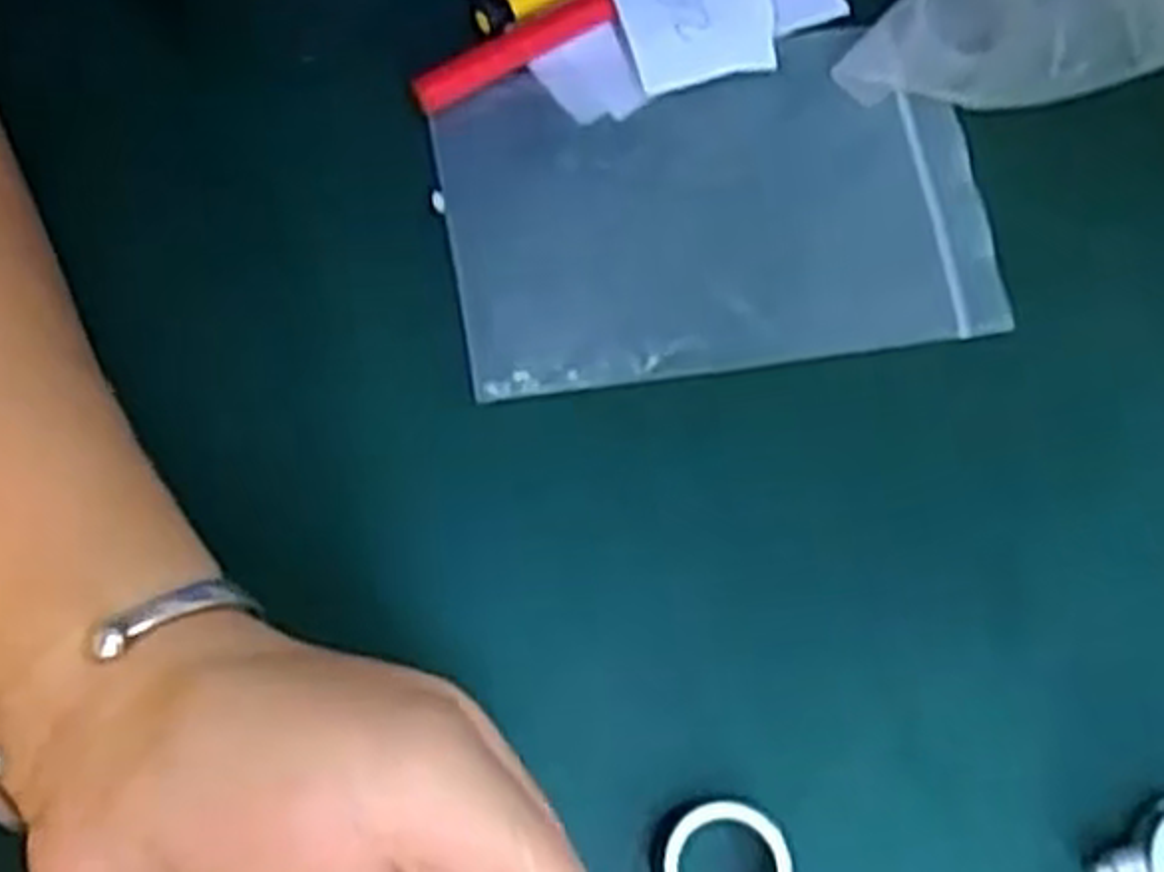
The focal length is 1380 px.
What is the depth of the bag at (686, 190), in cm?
32.5
